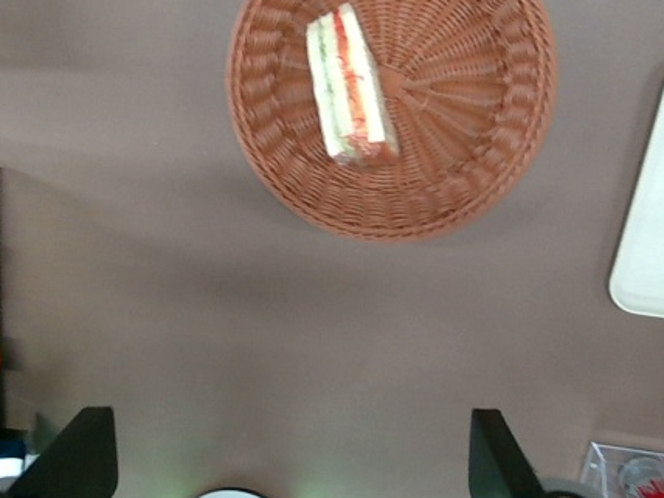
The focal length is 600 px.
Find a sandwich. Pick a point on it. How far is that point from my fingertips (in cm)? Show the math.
Where the fingertips would meet: pixel (297, 418), depth: about 16.3 cm
Sandwich: pixel (349, 84), depth: about 50.0 cm
Ahead = object depth - fingertip depth = 50.0 - 16.3 = 33.7 cm
Right of the fingertips: about 1.8 cm
Down from the fingertips: about -16.9 cm
Distance = sqrt(ahead^2 + right^2 + down^2) = sqrt(33.7^2 + 1.8^2 + (-16.9)^2) = 37.7 cm
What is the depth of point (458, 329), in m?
0.661
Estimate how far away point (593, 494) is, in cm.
69.7
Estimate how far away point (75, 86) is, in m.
0.614
